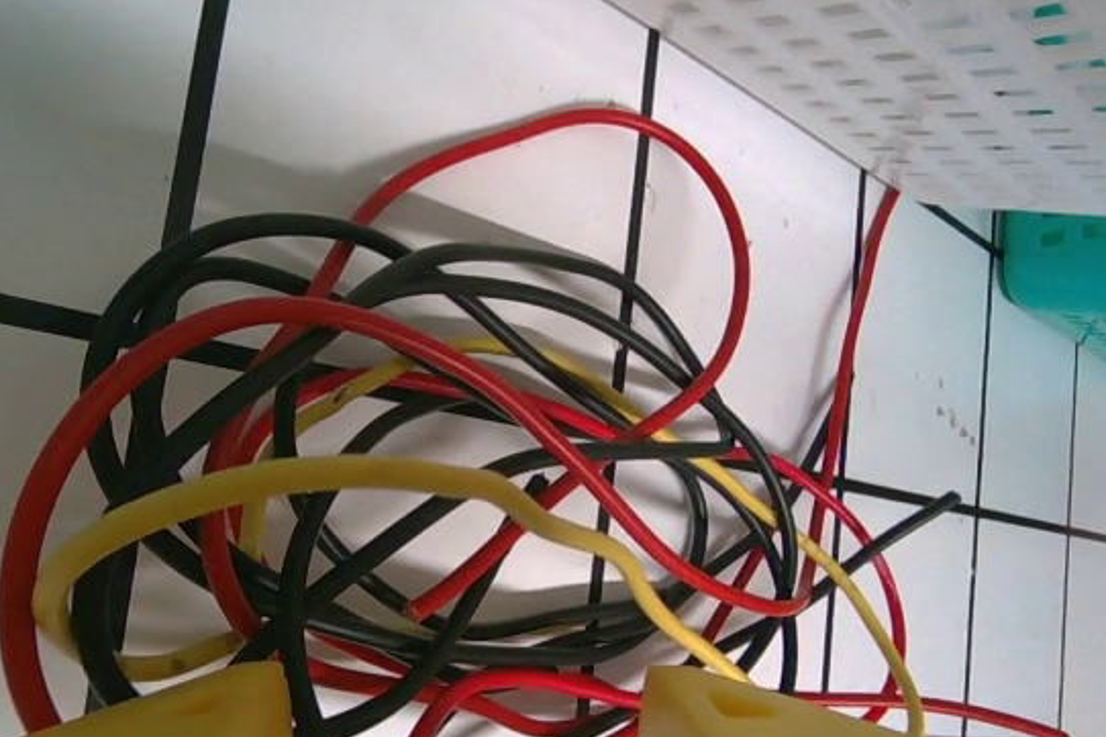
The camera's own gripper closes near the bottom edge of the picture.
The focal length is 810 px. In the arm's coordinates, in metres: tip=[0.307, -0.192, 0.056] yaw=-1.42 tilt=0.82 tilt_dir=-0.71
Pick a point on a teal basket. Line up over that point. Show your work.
Teal basket: at (1056, 252)
Where the gripper would land: (333, 650)
Error right in the picture ≈ 0.287 m
Error up in the picture ≈ 0.096 m
Picture right, in the arm's axes = (cos(yaw), sin(yaw)) = (cos(-1.42), sin(-1.42)) = (0.150, -0.989)
Picture up, in the arm's axes = (-sin(yaw), cos(yaw)) = (0.989, 0.150)
Move = error right × picture right + error up × picture up = 0.287 × (0.150, -0.989) + 0.096 × (0.989, 0.150) = (0.138, -0.269) m
New position = tip + move = (0.307, -0.192) + (0.138, -0.269) = (0.445, -0.461) m
Distance to move = √(0.138² + (-0.269)²) = 0.302 m
Lined up already (within 0.02 m)? 0.302 ≥ 0.02, so no
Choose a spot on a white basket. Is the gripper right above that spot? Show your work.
White basket: at (933, 45)
Where the gripper would land: (333, 650)
Error right in the picture ≈ 0.108 m
Error up in the picture ≈ 0.106 m
Picture right, in the arm's axes = (cos(yaw), sin(yaw)) = (cos(-1.42), sin(-1.42)) = (0.150, -0.989)
Picture up, in the arm's axes = (-sin(yaw), cos(yaw)) = (0.989, 0.150)
Move = error right × picture right + error up × picture up = 0.108 × (0.150, -0.989) + 0.106 × (0.989, 0.150) = (0.121, -0.091) m
New position = tip + move = (0.307, -0.192) + (0.121, -0.091) = (0.428, -0.283) m
Distance to move = √(0.121² + (-0.091)²) = 0.151 m
Lined up (within 0.02 m)? 0.151 ≥ 0.02, so no
